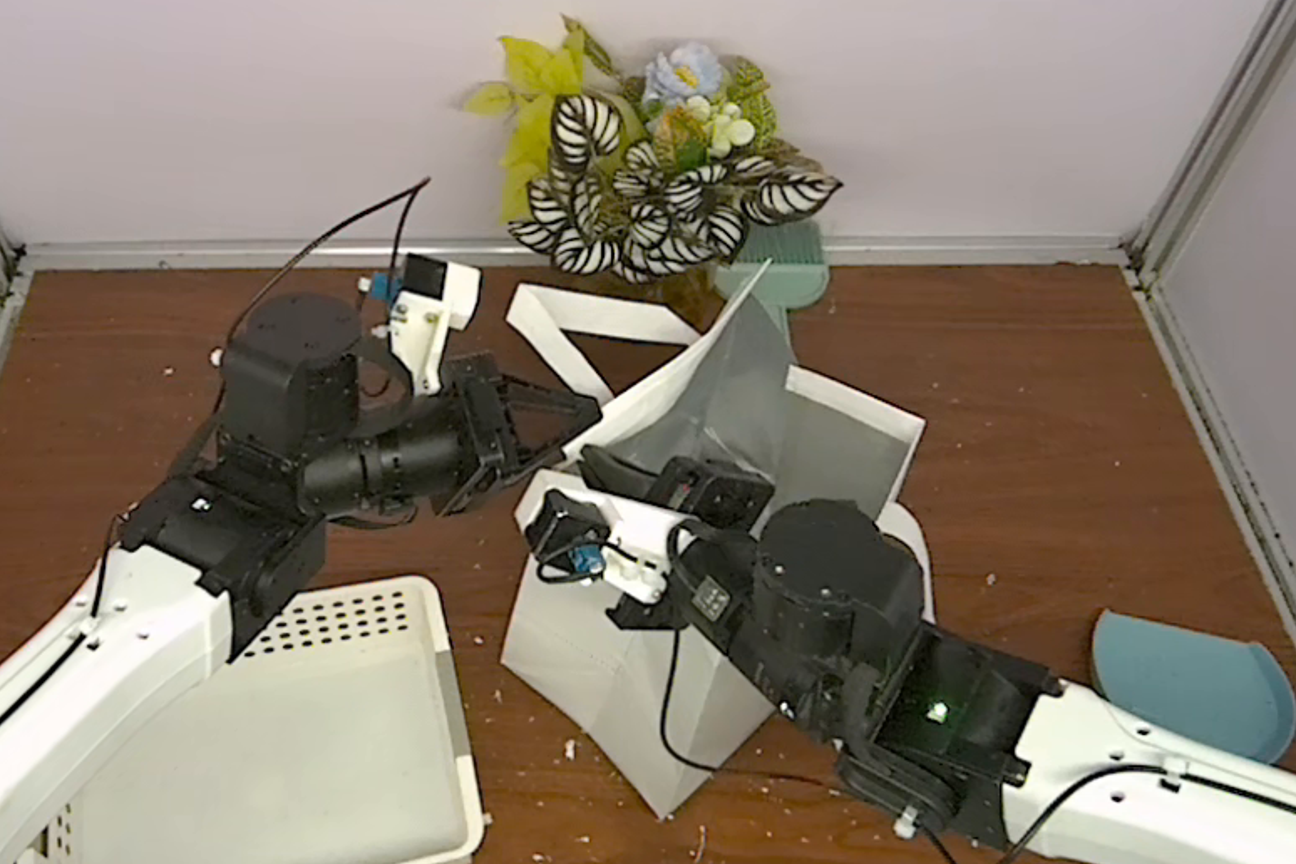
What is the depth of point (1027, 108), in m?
1.13
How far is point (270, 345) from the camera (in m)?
0.59
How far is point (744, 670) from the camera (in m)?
0.61
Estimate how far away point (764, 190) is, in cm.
94.9
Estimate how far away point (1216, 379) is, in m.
1.18
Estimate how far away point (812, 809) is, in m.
0.88
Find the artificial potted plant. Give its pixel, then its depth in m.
(658, 173), 0.947 m
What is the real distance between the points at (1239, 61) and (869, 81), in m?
0.32
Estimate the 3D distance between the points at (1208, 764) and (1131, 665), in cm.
49.2
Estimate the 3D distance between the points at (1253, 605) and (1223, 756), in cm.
58.3
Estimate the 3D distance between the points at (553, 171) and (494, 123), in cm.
15.2
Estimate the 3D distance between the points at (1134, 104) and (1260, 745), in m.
0.57
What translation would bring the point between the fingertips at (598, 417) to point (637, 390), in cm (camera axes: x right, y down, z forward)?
2.5, -1.5, 2.1
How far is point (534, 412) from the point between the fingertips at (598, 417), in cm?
3.9
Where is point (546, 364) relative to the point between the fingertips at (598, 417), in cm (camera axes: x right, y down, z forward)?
-3.0, -3.2, 3.0
